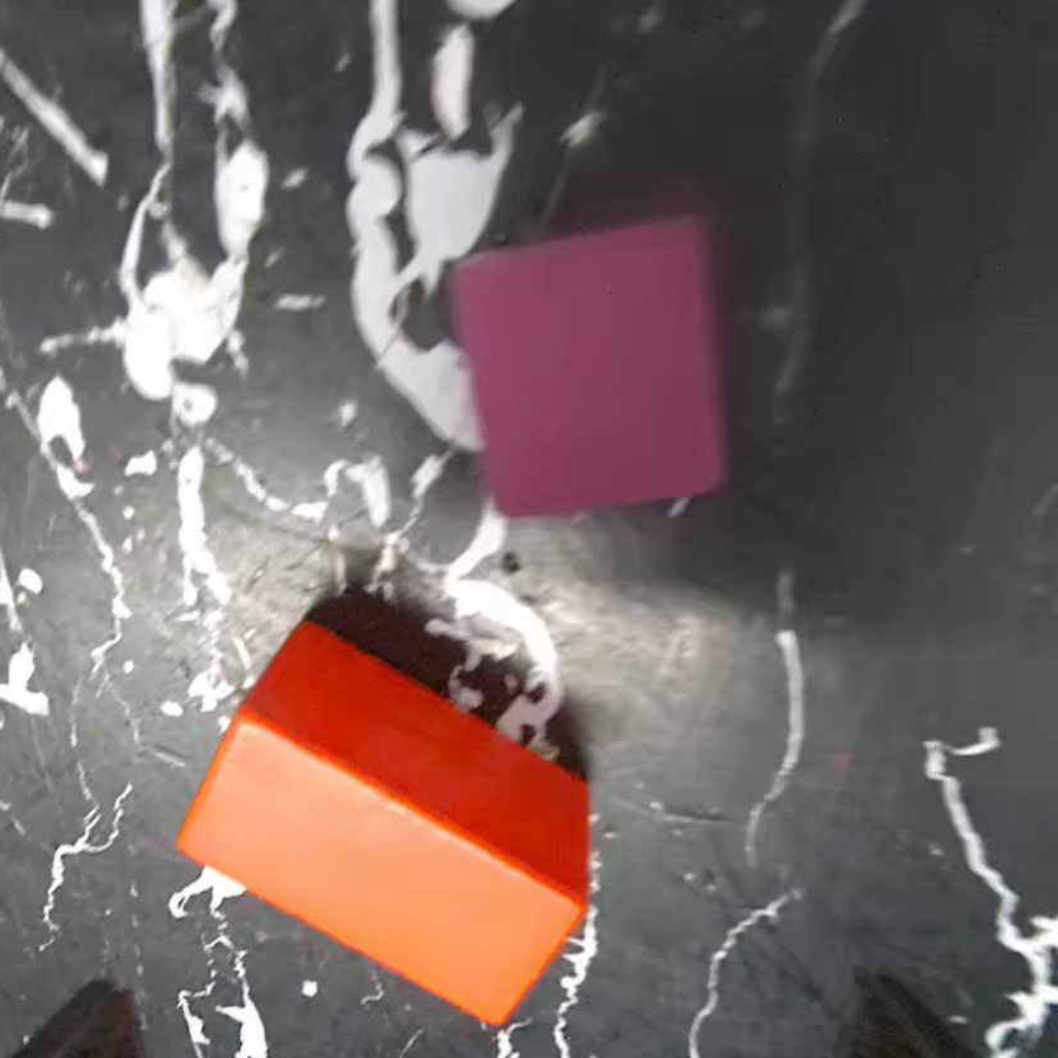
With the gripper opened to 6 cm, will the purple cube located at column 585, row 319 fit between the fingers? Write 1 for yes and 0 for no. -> 1
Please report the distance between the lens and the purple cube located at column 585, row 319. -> Approximately 9.9 cm.
